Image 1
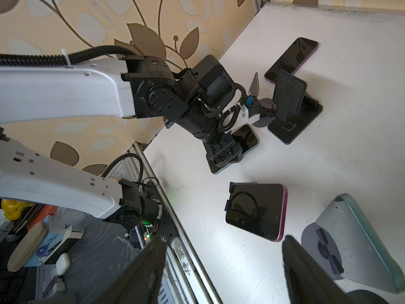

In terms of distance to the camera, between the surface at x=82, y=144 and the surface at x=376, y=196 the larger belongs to the surface at x=82, y=144.
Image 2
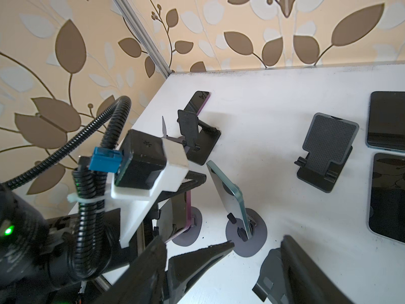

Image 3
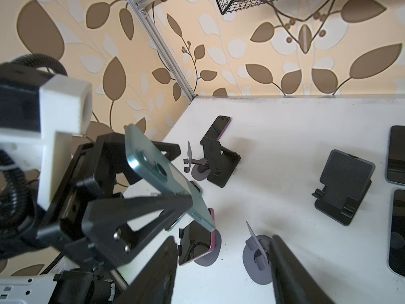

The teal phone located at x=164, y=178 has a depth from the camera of 0.153 m.
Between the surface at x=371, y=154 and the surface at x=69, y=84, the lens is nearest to the surface at x=69, y=84.
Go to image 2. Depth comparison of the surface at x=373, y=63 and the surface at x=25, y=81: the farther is the surface at x=25, y=81.
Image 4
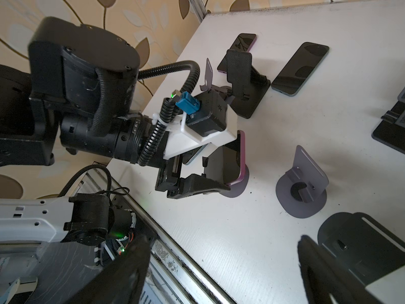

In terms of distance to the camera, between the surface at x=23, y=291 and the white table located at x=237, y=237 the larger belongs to the surface at x=23, y=291.
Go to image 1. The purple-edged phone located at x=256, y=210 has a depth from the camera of 0.259 m.
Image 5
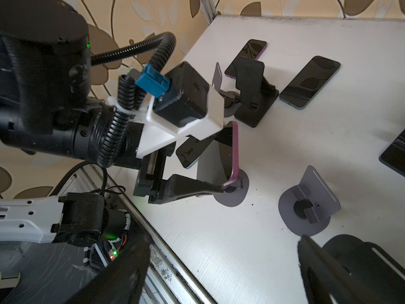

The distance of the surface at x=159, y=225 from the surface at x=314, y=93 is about 0.464 m.
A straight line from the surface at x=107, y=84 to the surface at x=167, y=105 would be 0.591 m long.
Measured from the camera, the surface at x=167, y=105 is 0.117 m away.
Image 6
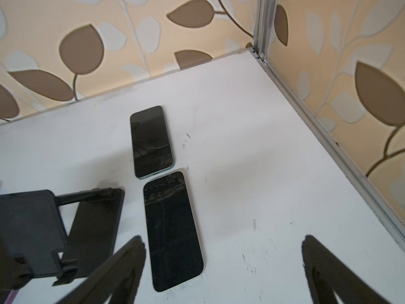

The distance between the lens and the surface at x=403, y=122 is 0.187 m.
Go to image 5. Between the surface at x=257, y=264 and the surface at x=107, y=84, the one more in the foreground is the surface at x=257, y=264.
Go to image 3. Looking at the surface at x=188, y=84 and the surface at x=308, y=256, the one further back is the surface at x=188, y=84.
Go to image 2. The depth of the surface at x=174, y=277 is 0.176 m.
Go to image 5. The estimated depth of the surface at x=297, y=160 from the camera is 0.336 m.
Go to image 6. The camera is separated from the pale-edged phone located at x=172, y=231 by 0.267 m.
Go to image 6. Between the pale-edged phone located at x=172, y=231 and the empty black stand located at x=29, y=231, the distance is 0.154 m.
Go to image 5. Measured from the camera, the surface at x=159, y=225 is 0.420 m away.
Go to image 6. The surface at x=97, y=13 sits 0.364 m from the camera.
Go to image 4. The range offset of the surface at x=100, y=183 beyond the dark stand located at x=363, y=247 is 0.423 m.
